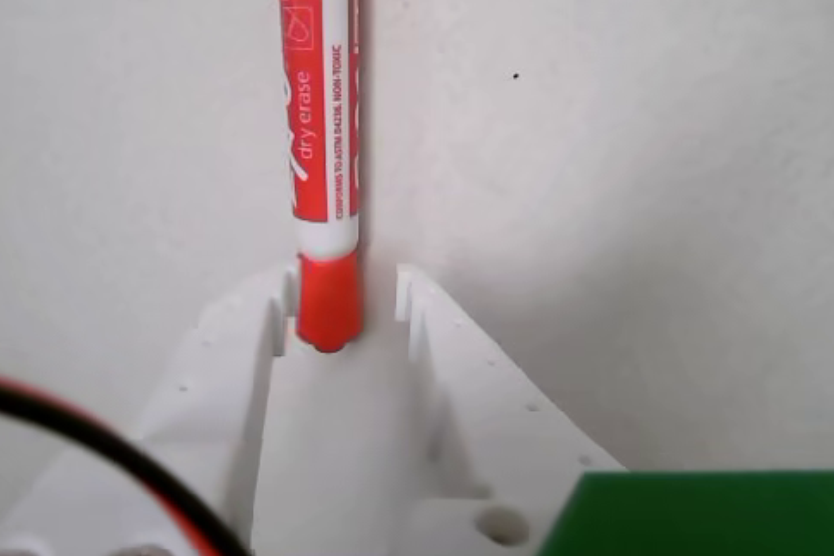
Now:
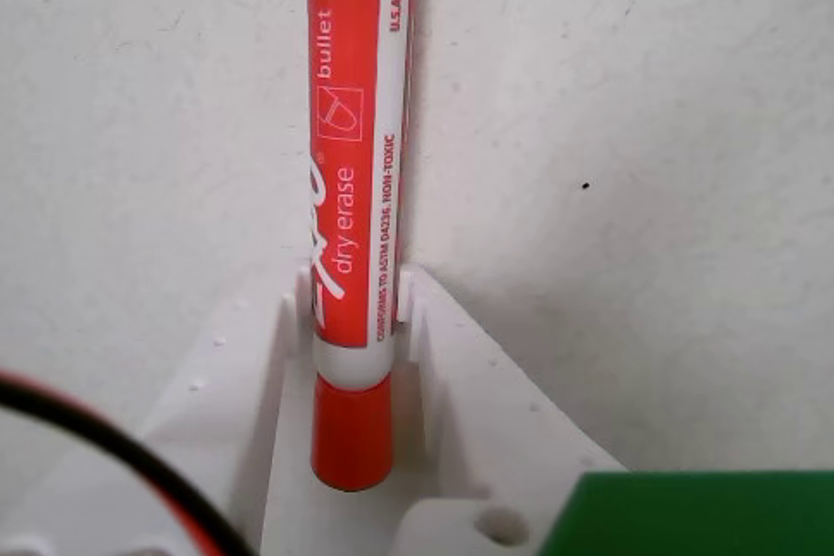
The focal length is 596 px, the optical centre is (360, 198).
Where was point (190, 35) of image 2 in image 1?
out of view
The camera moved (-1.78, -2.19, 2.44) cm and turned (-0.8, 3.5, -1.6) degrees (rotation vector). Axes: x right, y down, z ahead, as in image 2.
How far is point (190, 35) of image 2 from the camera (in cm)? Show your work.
Same point in image 1: out of view, so can't triangulate
Depth by eye: about 14.1 cm
